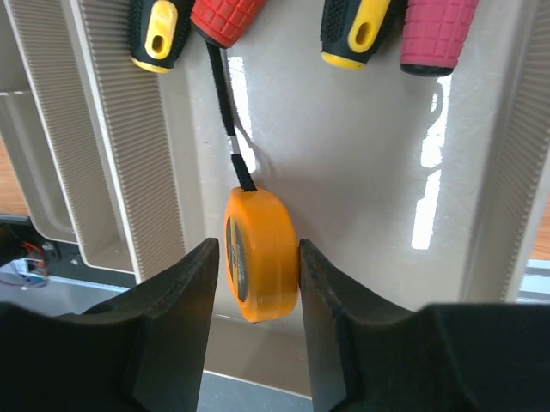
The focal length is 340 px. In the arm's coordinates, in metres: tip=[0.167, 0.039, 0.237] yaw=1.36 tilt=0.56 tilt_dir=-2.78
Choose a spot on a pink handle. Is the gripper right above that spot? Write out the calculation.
Pink handle: at (436, 23)
Going straight down, the gripper lands at: (258, 247)
Error right in the picture ≈ 0.059 m
Error up in the picture ≈ 0.088 m
Picture right, in the arm's axes = (cos(yaw), sin(yaw)) = (cos(1.36), sin(1.36)) = (0.209, 0.978)
Picture up, in the arm's axes = (-sin(yaw), cos(yaw)) = (-0.978, 0.209)
Move = error right · picture right + error up · picture up = 0.059 · (0.209, 0.978) + 0.088 · (-0.978, 0.209) = (-0.074, 0.076) m
Target = tip + move = (0.167, 0.039) + (-0.074, 0.076) = (0.093, 0.115) m
Length of the move = √((-0.074)² + 0.076²) = 0.106 m
Lined up (within 0.02 m)? 0.106 ≥ 0.02, so no
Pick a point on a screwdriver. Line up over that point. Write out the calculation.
Screwdriver: at (356, 26)
Going straight down, the gripper lands at: (258, 247)
Error right in the picture ≈ 0.034 m
Error up in the picture ≈ 0.088 m
Picture right, in the arm's axes = (cos(yaw), sin(yaw)) = (cos(1.36), sin(1.36)) = (0.209, 0.978)
Picture up, in the arm's axes = (-sin(yaw), cos(yaw)) = (-0.978, 0.209)
Move = error right · picture right + error up · picture up = 0.034 · (0.209, 0.978) + 0.088 · (-0.978, 0.209) = (-0.079, 0.052) m
Target = tip + move = (0.167, 0.039) + (-0.079, 0.052) = (0.088, 0.091) m
Length of the move = √((-0.079)² + 0.052²) = 0.095 m
Lined up before the move (within 0.02 m)? 0.095 ≥ 0.02, so no
